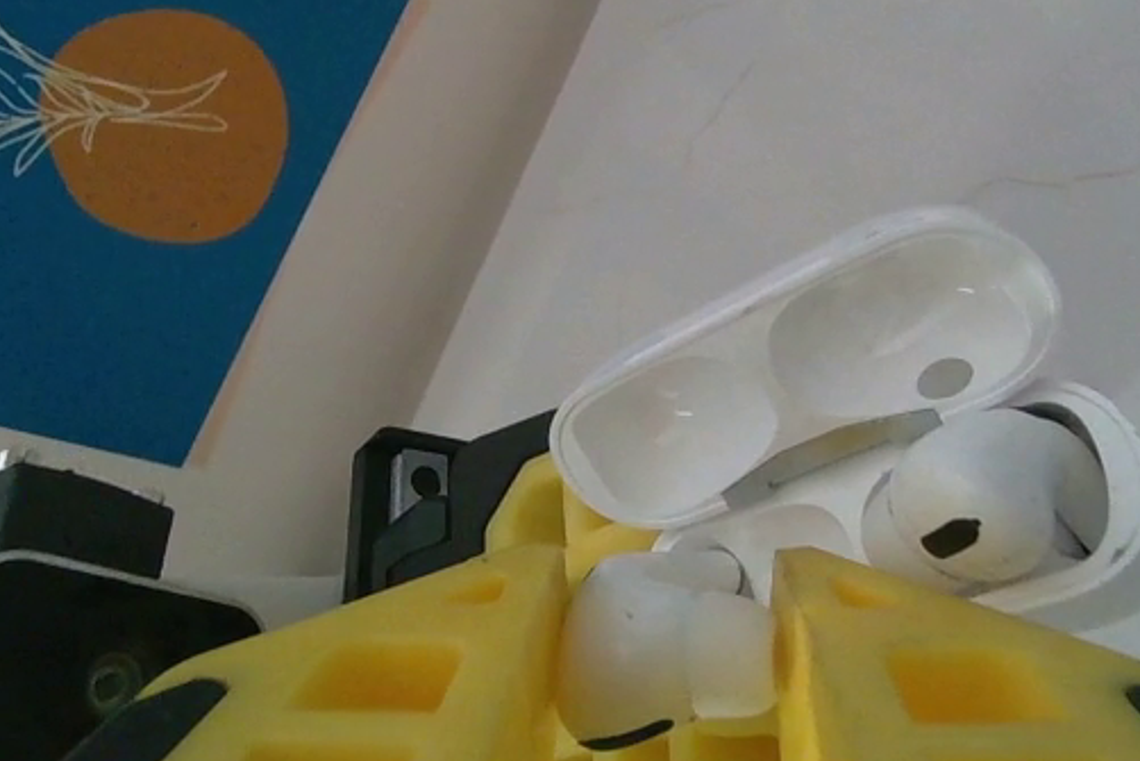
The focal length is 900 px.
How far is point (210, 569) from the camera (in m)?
0.678
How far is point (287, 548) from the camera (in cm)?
71.8
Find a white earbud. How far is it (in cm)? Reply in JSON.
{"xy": [655, 655], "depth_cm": 8.2}
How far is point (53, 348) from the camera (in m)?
0.586
